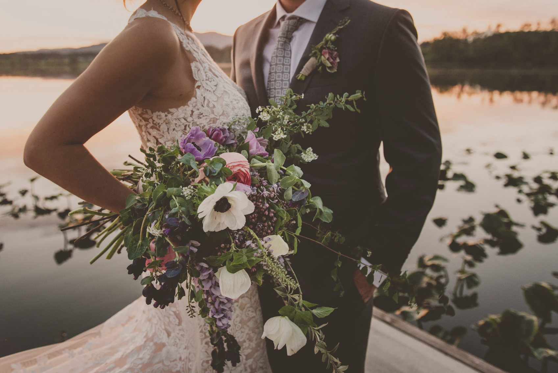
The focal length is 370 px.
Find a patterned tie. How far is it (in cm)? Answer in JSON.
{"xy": [281, 59], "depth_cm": 83.4}
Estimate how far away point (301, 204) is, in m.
0.553
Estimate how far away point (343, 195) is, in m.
0.796
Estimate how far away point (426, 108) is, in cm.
75.6
